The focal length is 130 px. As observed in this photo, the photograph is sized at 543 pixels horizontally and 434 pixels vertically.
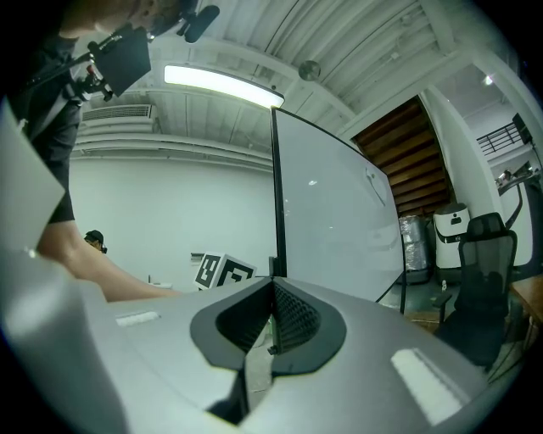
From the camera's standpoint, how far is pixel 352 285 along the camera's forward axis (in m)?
0.394

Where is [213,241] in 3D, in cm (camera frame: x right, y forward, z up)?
(-86.6, 175.3, -37.4)

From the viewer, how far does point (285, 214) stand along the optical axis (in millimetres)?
339

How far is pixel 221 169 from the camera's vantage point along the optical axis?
2.086 metres

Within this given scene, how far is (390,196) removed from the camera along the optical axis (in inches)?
32.93

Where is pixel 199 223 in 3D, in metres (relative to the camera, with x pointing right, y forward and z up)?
(-1.072, 1.733, -0.115)

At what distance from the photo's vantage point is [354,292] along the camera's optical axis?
390 mm

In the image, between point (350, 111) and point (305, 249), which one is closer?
point (305, 249)

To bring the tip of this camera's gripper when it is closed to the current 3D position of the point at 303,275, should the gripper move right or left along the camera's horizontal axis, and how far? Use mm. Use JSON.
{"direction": "right", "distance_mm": 87}

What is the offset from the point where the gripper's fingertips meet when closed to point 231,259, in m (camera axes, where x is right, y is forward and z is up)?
(-0.056, 0.078, -0.014)

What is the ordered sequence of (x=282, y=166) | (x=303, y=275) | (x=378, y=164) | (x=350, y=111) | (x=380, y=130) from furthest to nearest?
(x=378, y=164), (x=380, y=130), (x=350, y=111), (x=282, y=166), (x=303, y=275)

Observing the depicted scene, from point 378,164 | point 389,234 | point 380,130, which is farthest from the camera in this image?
point 378,164

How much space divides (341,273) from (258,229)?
5.906 feet

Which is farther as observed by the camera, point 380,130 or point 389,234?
point 380,130

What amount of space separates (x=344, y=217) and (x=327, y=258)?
18.6 centimetres

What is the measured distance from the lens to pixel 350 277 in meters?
0.397

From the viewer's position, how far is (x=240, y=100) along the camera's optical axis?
3.524ft

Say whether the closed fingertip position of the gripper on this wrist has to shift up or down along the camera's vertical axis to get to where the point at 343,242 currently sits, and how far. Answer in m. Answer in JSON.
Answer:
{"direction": "down", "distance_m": 0.044}

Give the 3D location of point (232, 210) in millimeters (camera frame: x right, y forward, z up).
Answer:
(-653, 2000, 79)

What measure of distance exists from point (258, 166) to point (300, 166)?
2052 millimetres

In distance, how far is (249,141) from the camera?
202.0 centimetres

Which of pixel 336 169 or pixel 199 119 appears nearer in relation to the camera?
pixel 336 169

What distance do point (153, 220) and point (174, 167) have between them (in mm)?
920

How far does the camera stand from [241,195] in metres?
2.134

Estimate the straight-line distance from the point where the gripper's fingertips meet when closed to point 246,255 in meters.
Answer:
1.932

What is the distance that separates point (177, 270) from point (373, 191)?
225.2cm

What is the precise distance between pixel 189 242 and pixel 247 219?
943 millimetres
